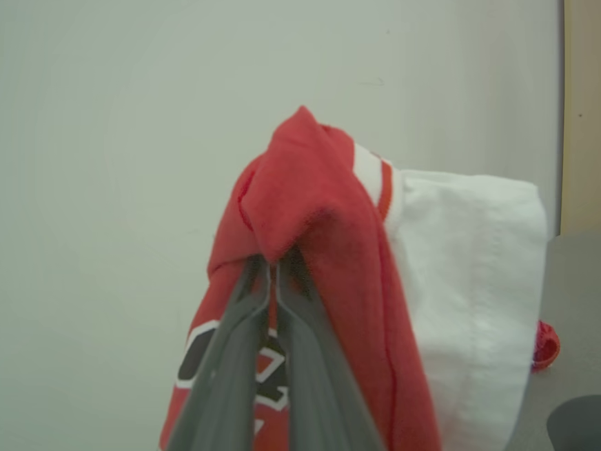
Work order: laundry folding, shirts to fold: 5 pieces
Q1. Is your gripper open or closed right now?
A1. It is nearly closed, with the fingers pinching the fabric.

Q2. Tell me whether the point at (43,220) is closer to the camera than the point at (156,357).
A2. Yes

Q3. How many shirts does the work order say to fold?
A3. 5 pieces

Q4. Is it the case that the point at (9,122) lies farther from the camera than the red jersey @ (324,212)?
A4. Yes

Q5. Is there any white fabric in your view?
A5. Yes, there is.

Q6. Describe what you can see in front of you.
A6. My gripper's grey fingers are holding up a bunched red and white garment with black and white markings. Behind it is a plain, pale surface, with a tan strip at the upper right. A small red item and part of a dark rounded object are at the lower right.

Q7. What's the range from the camera to the point at (340,234)?
A7. 9.5 centimetres

